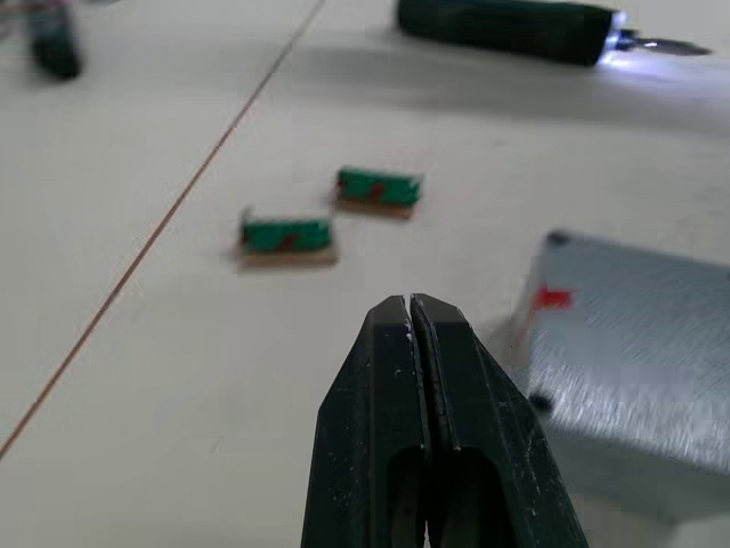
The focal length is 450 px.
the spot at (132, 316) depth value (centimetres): 21.1
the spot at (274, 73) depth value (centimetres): 35.4
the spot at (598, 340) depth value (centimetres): 13.6
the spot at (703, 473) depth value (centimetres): 11.6
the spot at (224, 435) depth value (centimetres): 17.6
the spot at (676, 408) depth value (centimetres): 12.2
